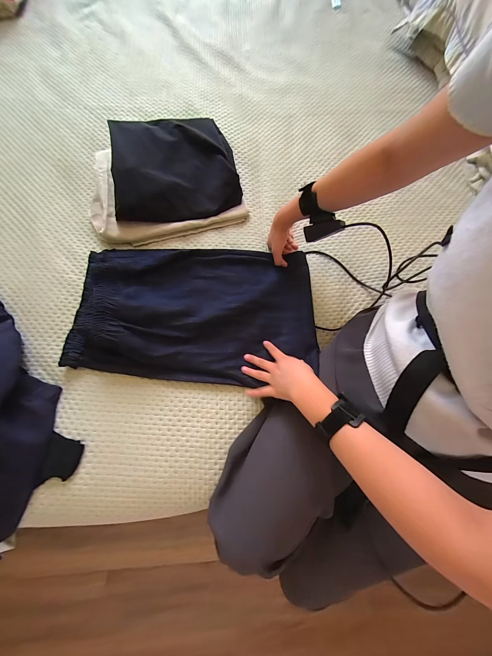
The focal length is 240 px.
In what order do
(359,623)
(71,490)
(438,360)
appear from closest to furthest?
(438,360) → (71,490) → (359,623)

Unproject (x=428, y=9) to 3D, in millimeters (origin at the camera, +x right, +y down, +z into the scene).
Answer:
(508, -886, 678)

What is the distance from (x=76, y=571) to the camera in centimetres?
76.0

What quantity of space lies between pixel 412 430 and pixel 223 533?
0.313m

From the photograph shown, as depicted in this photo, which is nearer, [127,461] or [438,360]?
[438,360]

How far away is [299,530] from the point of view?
37.7 cm

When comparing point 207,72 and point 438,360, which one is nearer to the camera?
point 438,360

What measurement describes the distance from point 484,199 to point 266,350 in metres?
0.361

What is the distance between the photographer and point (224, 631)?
2.379 ft

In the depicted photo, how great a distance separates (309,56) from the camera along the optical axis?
826 mm

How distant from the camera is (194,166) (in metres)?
0.579

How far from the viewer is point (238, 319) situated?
1.614ft

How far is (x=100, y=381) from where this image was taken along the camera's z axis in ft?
1.522

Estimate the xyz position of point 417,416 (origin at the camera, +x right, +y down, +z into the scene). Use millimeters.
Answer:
(217, 112, 307)

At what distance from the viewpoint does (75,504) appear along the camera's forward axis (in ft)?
1.314

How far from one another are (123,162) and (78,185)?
0.584 feet

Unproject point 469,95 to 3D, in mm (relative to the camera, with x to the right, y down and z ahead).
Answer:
(174, -181, 189)

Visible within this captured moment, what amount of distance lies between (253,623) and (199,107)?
5.129 ft

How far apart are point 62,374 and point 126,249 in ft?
0.965

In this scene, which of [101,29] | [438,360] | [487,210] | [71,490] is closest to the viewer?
[487,210]

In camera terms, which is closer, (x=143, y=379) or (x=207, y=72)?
(x=143, y=379)

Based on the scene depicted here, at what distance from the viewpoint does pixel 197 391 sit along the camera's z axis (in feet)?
1.528

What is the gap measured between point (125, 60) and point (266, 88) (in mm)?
458
